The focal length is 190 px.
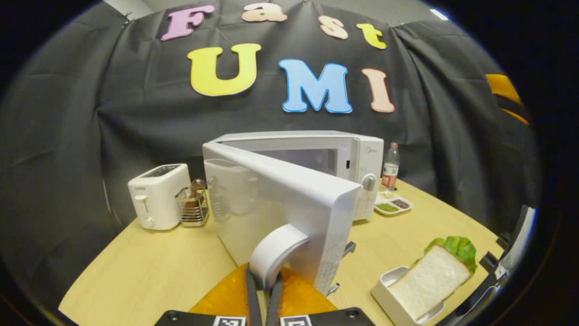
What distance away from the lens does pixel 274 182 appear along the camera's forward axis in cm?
13.8

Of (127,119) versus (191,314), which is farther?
(127,119)

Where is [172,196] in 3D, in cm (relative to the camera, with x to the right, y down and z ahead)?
(-34.8, 11.0, 47.0)

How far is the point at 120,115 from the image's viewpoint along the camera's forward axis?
597 mm

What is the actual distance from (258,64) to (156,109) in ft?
1.749

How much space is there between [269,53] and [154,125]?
676 mm

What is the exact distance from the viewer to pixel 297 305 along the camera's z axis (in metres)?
0.072

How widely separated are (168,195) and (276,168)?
0.460 metres

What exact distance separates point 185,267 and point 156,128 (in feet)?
2.323

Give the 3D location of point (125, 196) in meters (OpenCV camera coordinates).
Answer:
(-0.854, 0.179, 0.682)

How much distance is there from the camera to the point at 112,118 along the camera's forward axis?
22.91 inches

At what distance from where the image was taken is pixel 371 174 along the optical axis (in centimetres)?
47.3

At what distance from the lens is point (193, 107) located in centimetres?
72.4

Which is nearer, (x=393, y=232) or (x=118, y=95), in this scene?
(x=393, y=232)

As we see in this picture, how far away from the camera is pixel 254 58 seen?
76.1 cm

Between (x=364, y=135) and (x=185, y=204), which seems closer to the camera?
(x=185, y=204)

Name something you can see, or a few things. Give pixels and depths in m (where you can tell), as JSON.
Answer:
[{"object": "small white tray", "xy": [387, 303]}, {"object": "bottle", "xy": [391, 167], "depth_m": 0.709}, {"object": "white microwave", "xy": [352, 154], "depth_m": 0.459}, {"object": "white toaster", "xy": [158, 204], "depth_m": 0.417}, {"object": "wire rack", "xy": [191, 205]}]

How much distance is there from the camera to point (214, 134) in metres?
0.776
